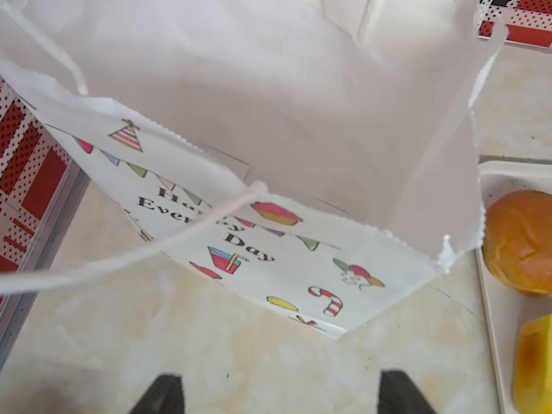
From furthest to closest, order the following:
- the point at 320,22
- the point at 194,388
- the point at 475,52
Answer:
the point at 194,388 → the point at 320,22 → the point at 475,52

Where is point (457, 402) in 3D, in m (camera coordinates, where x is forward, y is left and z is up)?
(0.359, -0.154, -0.152)

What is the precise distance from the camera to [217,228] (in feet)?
0.733

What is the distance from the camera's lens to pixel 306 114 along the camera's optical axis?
1.063 ft

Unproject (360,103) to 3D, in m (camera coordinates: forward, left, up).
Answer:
(0.276, -0.059, 0.068)

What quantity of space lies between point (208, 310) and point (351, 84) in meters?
0.230

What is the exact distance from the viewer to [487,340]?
37.8cm

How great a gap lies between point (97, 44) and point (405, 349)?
335mm

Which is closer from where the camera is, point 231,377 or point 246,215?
point 246,215

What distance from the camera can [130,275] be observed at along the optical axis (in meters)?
0.391

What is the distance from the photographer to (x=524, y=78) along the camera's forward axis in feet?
1.617

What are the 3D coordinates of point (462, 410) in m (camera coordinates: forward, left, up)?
(0.357, -0.157, -0.157)

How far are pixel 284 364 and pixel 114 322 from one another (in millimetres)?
156

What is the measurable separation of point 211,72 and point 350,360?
26.0 centimetres

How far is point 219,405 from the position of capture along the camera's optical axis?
13.96 inches

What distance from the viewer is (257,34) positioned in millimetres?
273

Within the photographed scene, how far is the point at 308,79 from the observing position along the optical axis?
0.289 meters

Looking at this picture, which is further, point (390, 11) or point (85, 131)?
point (390, 11)

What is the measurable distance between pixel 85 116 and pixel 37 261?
1.142 ft

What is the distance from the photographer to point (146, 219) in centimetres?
26.0

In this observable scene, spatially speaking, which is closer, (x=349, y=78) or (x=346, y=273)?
(x=346, y=273)

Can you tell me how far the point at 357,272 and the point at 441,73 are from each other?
108mm

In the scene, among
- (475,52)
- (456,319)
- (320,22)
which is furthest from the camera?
(456,319)
